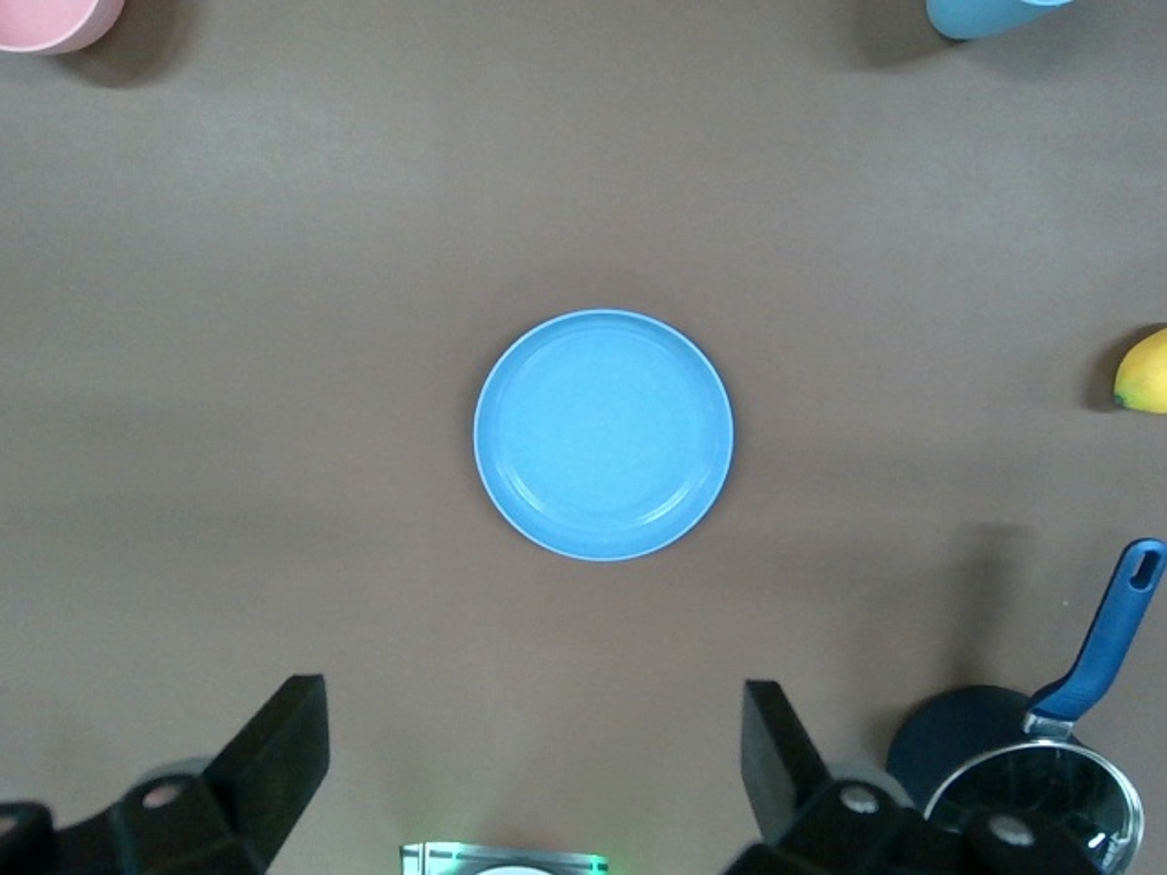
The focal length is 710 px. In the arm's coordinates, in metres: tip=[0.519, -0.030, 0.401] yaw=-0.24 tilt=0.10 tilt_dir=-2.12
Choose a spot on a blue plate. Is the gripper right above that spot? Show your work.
Blue plate: pixel (602, 420)
Where the gripper would land: (584, 407)
Error right in the image ≈ 0.014 m
Error up in the image ≈ -0.010 m
Image right, in the arm's axes = (cos(yaw), sin(yaw)) = (cos(-0.24), sin(-0.24)) = (0.971, -0.238)
Image up, in the arm's axes = (-sin(yaw), cos(yaw)) = (0.238, 0.971)
Move = error right × image right + error up × image up = 0.014 × (0.971, -0.238) + (-0.010) × (0.238, 0.971) = (0.011, -0.013) m
Target = tip + move = (0.519, -0.030) + (0.011, -0.013) = (0.530, -0.043) m
Length of the move = √(0.011² + (-0.013)²) = 0.017 m
Lined up (within 0.02 m)? 0.017 < 0.02, so yes
